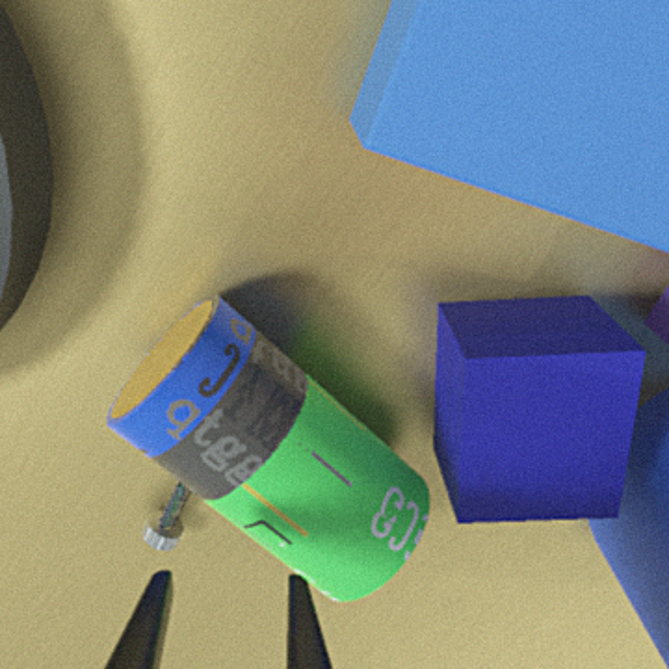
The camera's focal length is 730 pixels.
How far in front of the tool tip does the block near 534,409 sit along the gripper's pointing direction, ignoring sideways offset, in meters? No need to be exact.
Roughly 0.03 meters ahead of the tips.
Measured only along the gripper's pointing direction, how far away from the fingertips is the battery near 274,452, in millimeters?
20 millimeters or so.
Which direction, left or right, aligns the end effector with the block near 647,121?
For the block near 647,121, it's right.
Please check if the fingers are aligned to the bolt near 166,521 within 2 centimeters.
no
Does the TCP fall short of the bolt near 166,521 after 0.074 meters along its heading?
no
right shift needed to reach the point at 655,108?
yes
